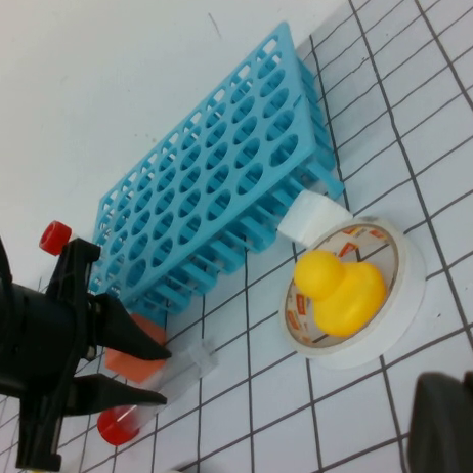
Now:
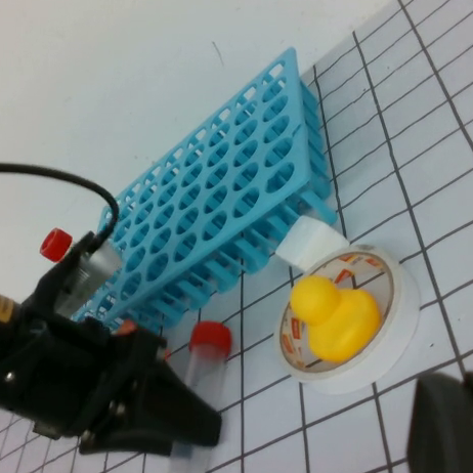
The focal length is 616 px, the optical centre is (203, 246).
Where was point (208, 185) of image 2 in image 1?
[208, 166]
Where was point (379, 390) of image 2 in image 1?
[387, 363]
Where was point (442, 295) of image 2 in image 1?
[448, 264]
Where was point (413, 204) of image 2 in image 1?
[416, 173]
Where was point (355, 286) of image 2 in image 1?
[360, 259]
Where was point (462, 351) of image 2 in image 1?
[470, 320]
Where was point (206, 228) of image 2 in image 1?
[210, 209]
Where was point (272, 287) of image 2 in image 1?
[276, 263]
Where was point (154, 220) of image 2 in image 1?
[154, 206]
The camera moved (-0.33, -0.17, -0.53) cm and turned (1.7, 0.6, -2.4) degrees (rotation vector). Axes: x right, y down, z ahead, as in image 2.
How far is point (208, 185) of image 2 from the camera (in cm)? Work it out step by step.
Match in image 1: (208, 166)
Lens distortion: small
Corrected for the turn = (208, 166) rotated by (-1.7, -0.6, 2.4) degrees = (204, 185)
Parallax in x = 204 - 208 = -4 px, too small to triangulate
Depth by eye ~ 50.2 cm
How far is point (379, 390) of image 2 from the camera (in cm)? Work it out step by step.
Match in image 1: (387, 363)
Lens distortion: small
Corrected for the turn = (387, 363) rotated by (-1.7, -0.6, 2.4) degrees = (376, 389)
Parallax in x = 376 - 379 = -3 px, too small to triangulate
Depth by eye ~ 32.2 cm
